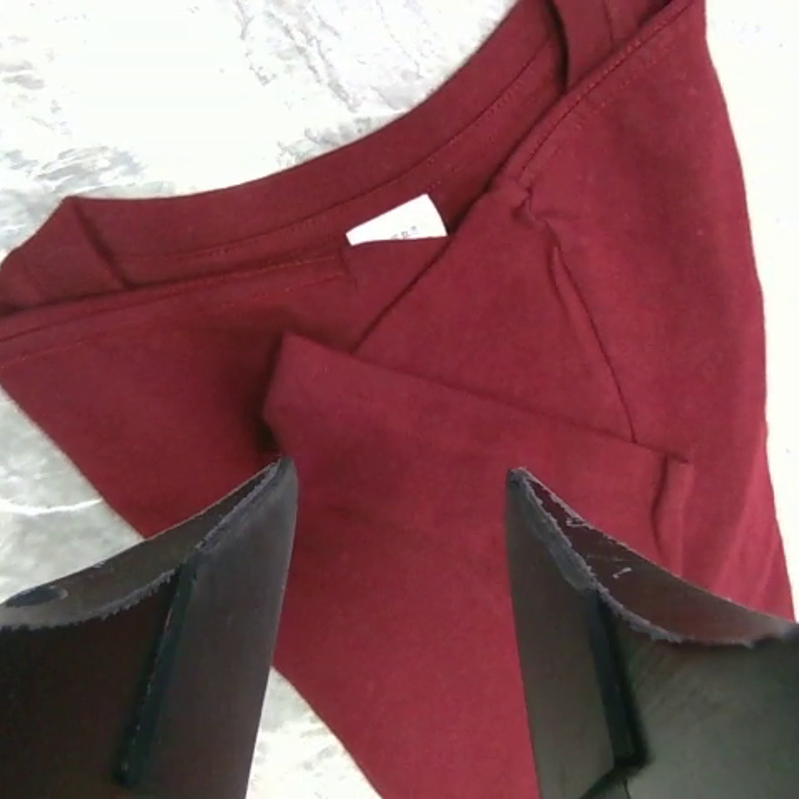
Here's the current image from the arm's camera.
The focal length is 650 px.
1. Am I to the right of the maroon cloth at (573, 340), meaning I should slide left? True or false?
false
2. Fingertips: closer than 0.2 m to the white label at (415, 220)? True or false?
true
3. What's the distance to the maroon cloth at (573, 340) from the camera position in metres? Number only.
0.258
